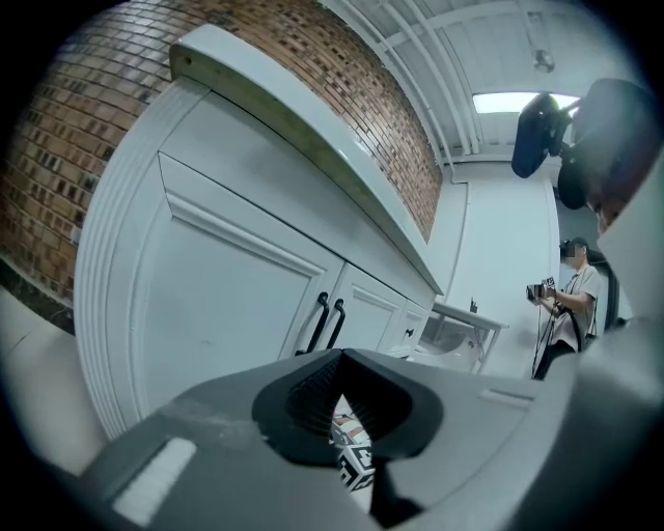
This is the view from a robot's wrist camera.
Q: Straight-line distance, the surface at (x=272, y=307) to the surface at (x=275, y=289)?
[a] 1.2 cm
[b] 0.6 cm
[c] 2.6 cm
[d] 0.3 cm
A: [c]
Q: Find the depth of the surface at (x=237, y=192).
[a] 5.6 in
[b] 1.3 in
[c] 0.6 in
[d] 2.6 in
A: [a]
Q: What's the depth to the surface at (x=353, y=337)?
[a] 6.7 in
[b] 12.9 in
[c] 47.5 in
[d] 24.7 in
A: [b]
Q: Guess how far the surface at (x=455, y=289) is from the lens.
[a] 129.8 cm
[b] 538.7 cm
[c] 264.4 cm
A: [a]
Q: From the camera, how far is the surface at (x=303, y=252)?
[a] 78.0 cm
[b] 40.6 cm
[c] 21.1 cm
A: [c]
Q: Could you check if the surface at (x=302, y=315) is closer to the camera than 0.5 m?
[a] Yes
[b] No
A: [a]
